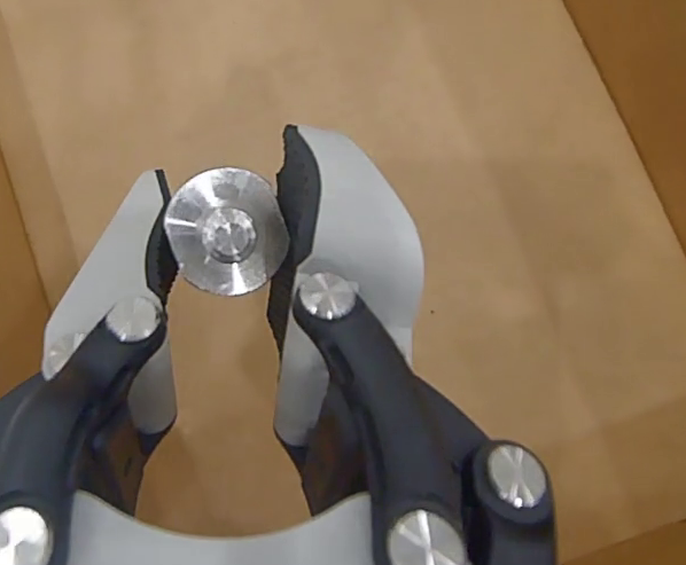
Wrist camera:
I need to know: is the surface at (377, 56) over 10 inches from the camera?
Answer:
no
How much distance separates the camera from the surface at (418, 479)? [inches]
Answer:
2.8
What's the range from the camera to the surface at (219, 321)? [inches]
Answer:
7.3
